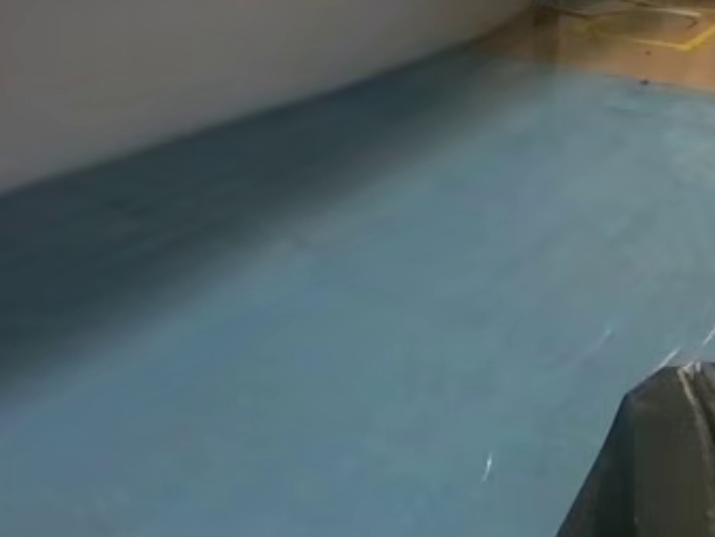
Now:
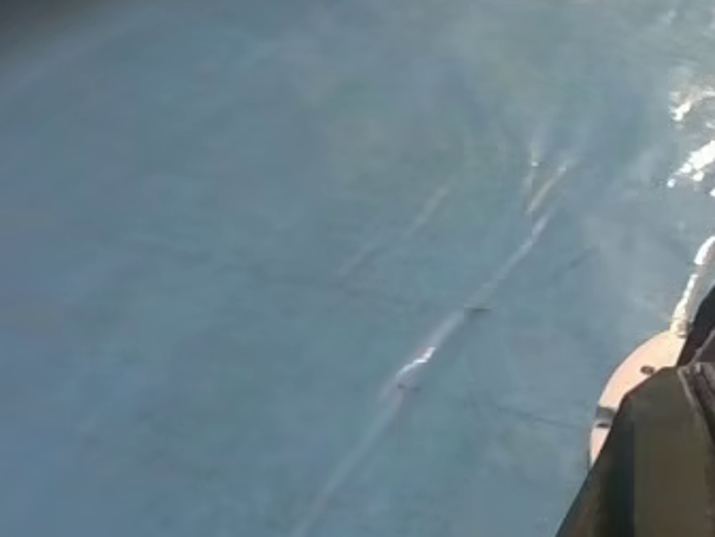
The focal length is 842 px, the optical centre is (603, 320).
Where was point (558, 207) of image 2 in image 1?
out of view
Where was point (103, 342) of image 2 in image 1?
[478, 408]
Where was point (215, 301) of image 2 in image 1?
[557, 384]
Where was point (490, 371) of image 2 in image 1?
out of view
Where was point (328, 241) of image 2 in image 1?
[637, 344]
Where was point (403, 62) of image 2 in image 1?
[677, 200]
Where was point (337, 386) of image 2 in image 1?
hidden
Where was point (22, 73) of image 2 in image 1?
[383, 197]
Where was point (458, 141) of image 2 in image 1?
out of view
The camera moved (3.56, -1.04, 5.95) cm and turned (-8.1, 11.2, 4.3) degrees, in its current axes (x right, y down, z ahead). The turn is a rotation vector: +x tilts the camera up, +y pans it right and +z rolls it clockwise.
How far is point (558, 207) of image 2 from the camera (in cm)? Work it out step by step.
In image 1: out of view, so can't triangulate
Depth ≈ 28.9 cm
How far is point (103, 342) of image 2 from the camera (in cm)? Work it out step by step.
In image 1: (478, 408)
Lens distortion: too large to triangulate
Depth ≈ 22.5 cm
